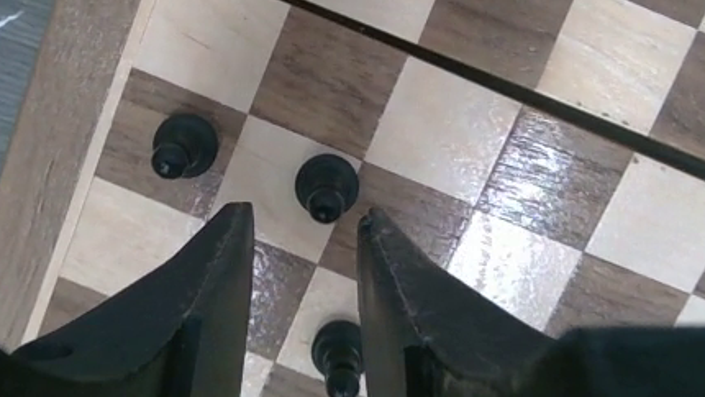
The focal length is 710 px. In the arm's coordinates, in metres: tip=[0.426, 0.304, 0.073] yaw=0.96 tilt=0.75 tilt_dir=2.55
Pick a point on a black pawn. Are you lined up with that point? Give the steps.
Black pawn: pixel (186, 136)
Spot straight below the gripper: (301, 213)
Error right in the image ≈ -0.027 m
Error up in the image ≈ 0.016 m
Image right, in the arm's axes = (cos(yaw), sin(yaw)) = (cos(0.96), sin(0.96)) = (0.574, 0.819)
Image up, in the arm's axes = (-sin(yaw), cos(yaw)) = (-0.819, 0.574)
Move = error right * image right + error up * image up = -0.027 * (0.574, 0.819) + 0.016 * (-0.819, 0.574) = (-0.029, -0.013) m
Target = tip + move = (0.426, 0.304) + (-0.029, -0.013) = (0.397, 0.291) m
Length of the move = sqrt((-0.029)^2 + (-0.013)^2) = 0.032 m
Lined up (within 0.02 m)? 0.032 >= 0.02, so no
